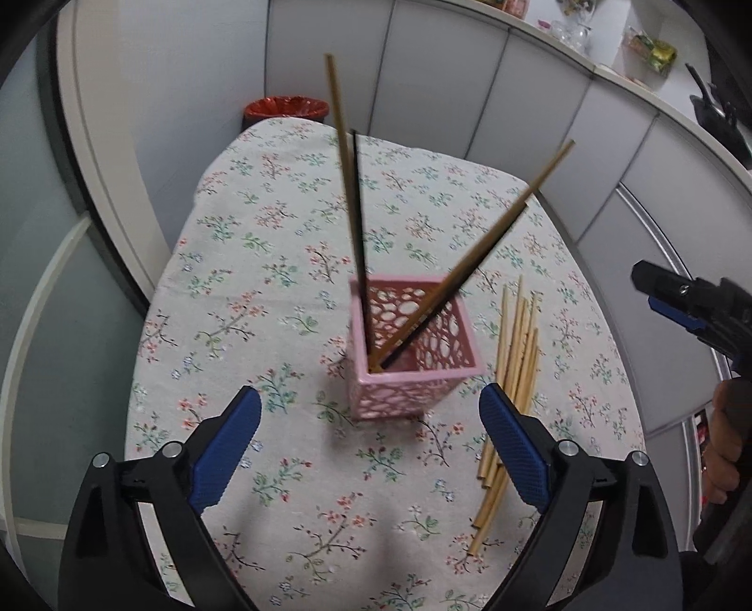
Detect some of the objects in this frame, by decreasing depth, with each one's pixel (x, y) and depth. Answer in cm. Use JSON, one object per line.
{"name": "red trash can", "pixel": [303, 107], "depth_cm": 75.3}
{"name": "wooden chopstick", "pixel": [525, 327], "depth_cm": 32.0}
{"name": "wooden chopstick", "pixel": [527, 371], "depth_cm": 28.3}
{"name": "wooden chopstick", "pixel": [513, 361], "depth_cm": 28.2}
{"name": "wooden chopstick", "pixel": [488, 452], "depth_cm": 22.5}
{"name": "pink plastic basket", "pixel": [446, 354], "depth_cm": 20.7}
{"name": "wooden chopstick", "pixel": [431, 305], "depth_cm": 19.7}
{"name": "wooden chopstick", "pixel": [483, 520], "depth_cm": 18.7}
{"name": "black chopstick", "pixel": [357, 237], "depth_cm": 15.8}
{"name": "wooden chopstick", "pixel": [349, 166], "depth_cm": 13.1}

